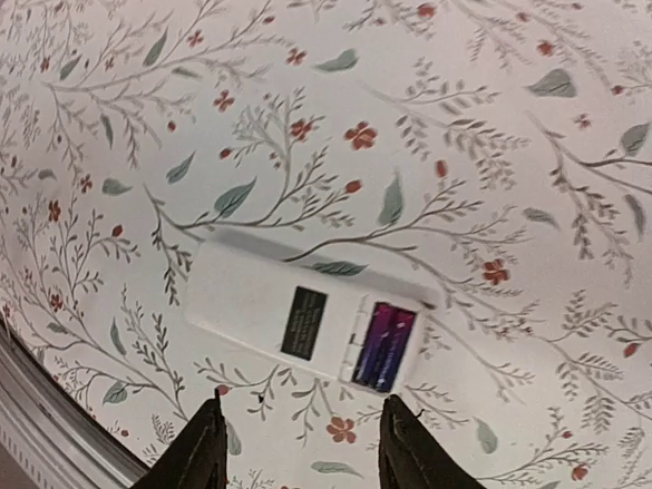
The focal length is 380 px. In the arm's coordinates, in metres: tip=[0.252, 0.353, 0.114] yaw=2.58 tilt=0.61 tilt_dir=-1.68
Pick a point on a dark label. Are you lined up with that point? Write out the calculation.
Dark label: pixel (309, 302)
Going straight down, the gripper lands at: (356, 340)
Gap right in the image ~ -0.023 m
Gap up in the image ~ 0.020 m
Image right, in the arm's axes = (cos(yaw), sin(yaw)) = (cos(2.58), sin(2.58)) = (-0.846, 0.533)
Image up, in the arm's axes = (-sin(yaw), cos(yaw)) = (-0.533, -0.846)
Move = gap right * image right + gap up * image up = -0.023 * (-0.846, 0.533) + 0.020 * (-0.533, -0.846) = (0.009, -0.029) m
New position = tip + move = (0.252, 0.353) + (0.009, -0.029) = (0.261, 0.324) m
Distance to move = sqrt(0.009**2 + (-0.029)**2) = 0.030 m
Lined up (within 0.02 m)? 0.030 >= 0.02, so no
